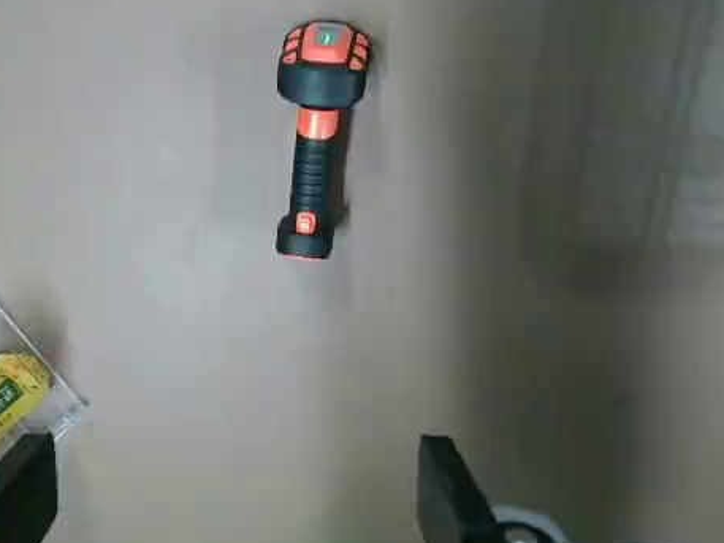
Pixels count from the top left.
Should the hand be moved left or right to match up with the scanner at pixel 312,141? right
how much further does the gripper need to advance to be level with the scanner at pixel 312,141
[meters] 0.345
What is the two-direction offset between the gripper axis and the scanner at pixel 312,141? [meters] right 0.033 / up 0.089
